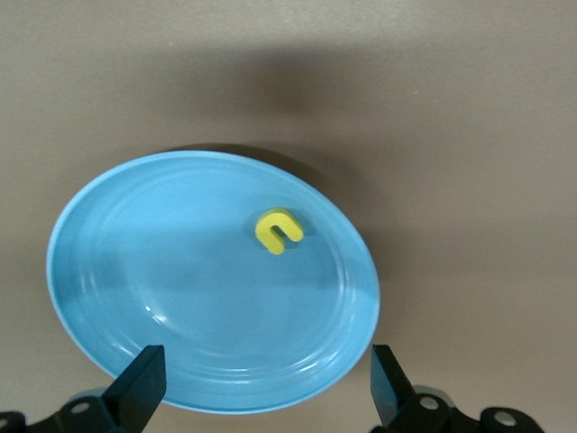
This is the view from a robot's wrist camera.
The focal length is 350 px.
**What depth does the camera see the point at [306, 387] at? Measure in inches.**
9.7 inches

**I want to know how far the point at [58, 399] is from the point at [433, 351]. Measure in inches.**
11.9 inches

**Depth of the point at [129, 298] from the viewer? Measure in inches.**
9.2 inches

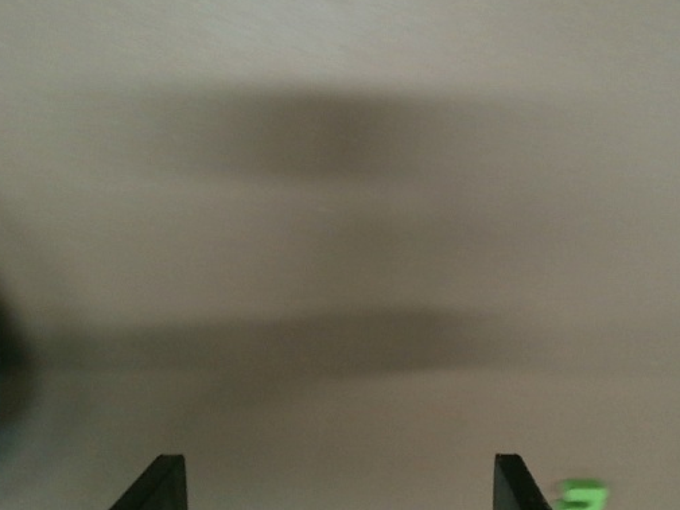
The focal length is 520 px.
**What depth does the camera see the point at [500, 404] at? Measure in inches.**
10.2 inches

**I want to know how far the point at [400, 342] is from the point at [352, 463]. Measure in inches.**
2.9 inches

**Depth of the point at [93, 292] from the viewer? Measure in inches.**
9.1 inches

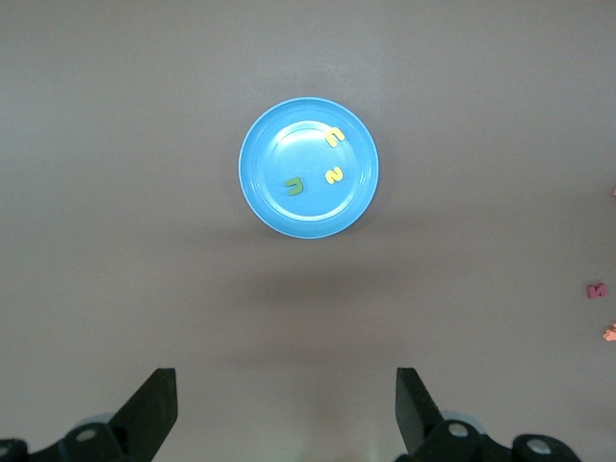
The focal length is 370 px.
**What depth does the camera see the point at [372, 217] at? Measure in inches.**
22.1 inches

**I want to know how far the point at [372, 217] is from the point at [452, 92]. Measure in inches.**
8.1 inches

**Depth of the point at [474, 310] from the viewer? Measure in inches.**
23.3 inches

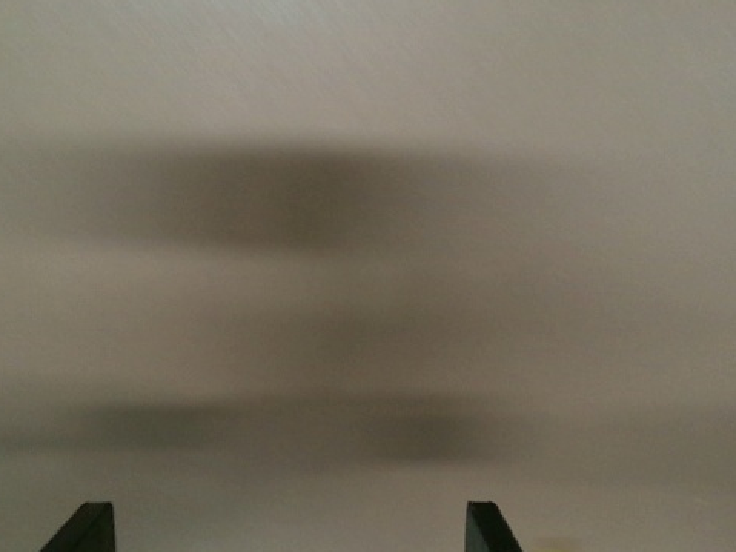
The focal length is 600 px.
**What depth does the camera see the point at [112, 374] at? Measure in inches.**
7.8 inches

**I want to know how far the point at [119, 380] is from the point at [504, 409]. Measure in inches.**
5.5 inches

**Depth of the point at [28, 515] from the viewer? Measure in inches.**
8.2 inches

